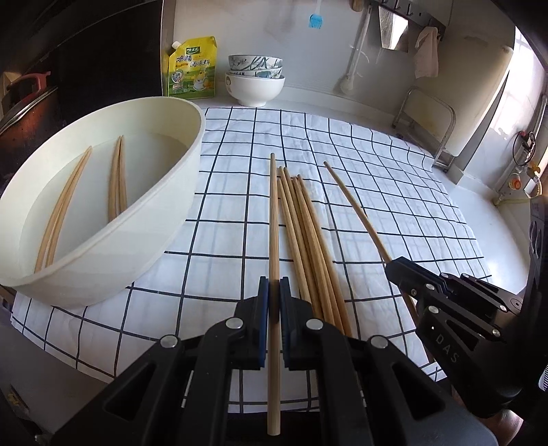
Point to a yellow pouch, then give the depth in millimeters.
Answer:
(192, 69), 379 millimeters

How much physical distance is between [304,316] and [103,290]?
0.14 meters

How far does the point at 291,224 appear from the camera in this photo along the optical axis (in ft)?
0.66

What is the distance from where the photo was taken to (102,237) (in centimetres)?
8.1

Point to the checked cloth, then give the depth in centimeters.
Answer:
[394, 178], 30.7 centimeters

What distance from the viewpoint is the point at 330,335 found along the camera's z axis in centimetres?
6.9

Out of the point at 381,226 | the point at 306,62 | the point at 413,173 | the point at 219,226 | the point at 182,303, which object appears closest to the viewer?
the point at 182,303

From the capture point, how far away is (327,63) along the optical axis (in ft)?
1.34

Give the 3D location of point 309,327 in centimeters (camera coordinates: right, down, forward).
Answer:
(1.4, 3.8, 7.5)

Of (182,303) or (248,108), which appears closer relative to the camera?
(182,303)

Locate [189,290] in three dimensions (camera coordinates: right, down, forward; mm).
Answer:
(-66, 47, 150)

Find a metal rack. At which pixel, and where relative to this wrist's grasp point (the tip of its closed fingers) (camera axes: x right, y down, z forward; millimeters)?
(425, 127), offset (406, -310, 272)

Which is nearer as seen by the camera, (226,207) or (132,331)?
(132,331)

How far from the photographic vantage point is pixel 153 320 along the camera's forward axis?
12.8 cm

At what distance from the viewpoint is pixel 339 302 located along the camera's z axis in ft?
0.52

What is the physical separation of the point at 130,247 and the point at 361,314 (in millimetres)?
181

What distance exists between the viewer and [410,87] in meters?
0.41

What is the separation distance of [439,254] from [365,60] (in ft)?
1.69

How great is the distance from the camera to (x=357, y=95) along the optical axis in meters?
0.47

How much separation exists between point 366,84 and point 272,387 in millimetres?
657

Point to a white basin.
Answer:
(192,165)
